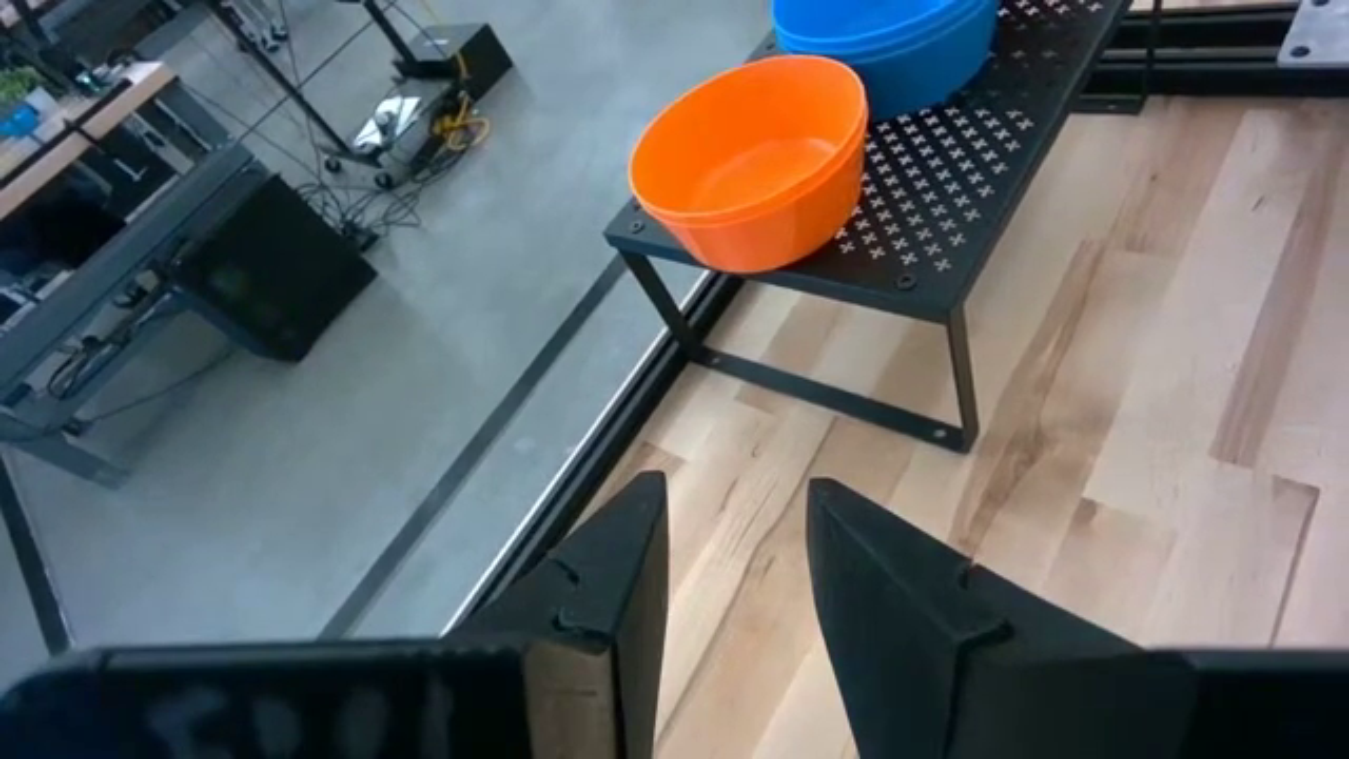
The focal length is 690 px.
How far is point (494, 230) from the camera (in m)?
2.41
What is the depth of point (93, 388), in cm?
249.3
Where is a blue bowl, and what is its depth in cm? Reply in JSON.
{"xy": [915, 72], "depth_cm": 34.5}
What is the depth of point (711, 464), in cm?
45.4
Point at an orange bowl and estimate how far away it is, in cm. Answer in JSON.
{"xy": [747, 157], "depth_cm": 38.0}
